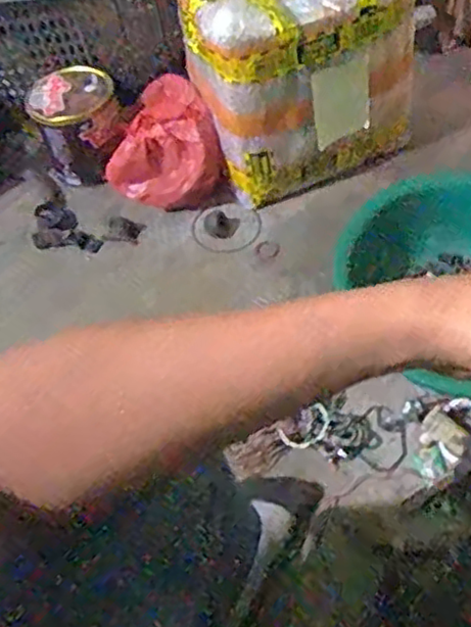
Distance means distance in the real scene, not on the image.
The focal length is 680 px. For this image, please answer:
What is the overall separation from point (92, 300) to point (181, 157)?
0.286m

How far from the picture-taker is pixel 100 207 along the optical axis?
1180mm

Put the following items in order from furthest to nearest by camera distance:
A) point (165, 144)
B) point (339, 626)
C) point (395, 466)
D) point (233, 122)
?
point (165, 144) > point (233, 122) > point (395, 466) > point (339, 626)

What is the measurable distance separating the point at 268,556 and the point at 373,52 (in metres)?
0.706

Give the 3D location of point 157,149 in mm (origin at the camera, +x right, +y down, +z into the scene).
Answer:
(-126, -271, 1106)

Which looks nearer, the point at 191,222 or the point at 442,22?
the point at 191,222

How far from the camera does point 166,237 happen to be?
1166 millimetres

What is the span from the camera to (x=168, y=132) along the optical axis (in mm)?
1076

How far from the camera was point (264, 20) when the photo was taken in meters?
0.889

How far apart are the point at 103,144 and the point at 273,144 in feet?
1.115

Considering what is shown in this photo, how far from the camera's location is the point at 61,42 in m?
1.136

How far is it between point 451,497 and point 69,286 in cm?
68.3

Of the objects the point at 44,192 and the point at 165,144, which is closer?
the point at 165,144

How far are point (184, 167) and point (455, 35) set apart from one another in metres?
0.653

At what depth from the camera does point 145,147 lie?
1.109 metres

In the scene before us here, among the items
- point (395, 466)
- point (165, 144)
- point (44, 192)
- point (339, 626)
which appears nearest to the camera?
point (339, 626)

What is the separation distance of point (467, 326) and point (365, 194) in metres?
0.939

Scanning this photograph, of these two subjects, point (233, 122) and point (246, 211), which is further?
point (246, 211)

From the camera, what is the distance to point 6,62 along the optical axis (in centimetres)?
115.0

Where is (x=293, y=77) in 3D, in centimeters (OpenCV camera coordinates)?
(8.3, -33.8, 93.3)

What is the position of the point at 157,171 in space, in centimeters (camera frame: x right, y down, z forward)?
(-12.7, -24.0, 112.7)

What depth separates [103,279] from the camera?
3.864ft

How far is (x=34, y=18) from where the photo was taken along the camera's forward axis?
1096 millimetres
